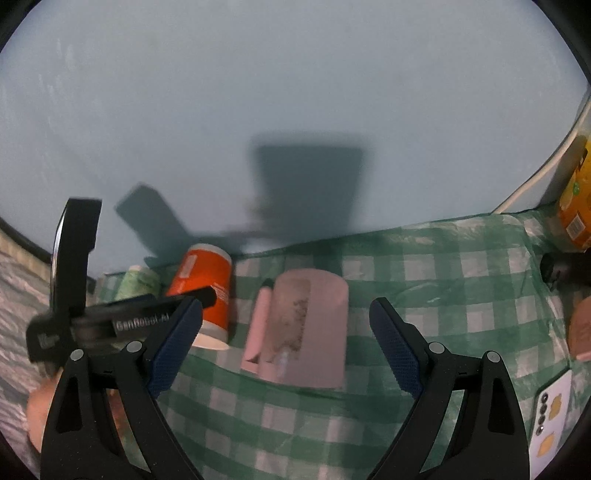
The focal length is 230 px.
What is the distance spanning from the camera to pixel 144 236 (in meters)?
0.273

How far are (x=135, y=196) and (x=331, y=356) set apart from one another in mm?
242

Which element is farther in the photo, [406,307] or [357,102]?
[406,307]

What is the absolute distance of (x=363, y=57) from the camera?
0.304 feet

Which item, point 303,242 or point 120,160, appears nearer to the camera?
point 120,160

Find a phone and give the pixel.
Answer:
[550, 421]

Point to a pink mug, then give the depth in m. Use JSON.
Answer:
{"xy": [308, 328], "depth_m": 0.158}

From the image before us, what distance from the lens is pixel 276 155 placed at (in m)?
0.164

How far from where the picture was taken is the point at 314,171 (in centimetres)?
17.7

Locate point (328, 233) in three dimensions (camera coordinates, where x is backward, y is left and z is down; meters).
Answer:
(-0.256, -0.047, -0.008)

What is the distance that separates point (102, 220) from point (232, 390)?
0.279 m

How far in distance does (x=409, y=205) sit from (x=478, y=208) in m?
0.100

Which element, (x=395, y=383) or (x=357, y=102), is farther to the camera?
(x=395, y=383)

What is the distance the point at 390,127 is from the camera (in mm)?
133

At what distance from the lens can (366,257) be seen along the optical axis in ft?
0.787

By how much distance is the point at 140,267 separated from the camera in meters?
0.293

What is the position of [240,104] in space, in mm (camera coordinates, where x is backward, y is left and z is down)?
(-125, 30, -87)

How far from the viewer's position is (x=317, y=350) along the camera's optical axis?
151 millimetres

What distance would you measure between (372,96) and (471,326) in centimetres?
22.4
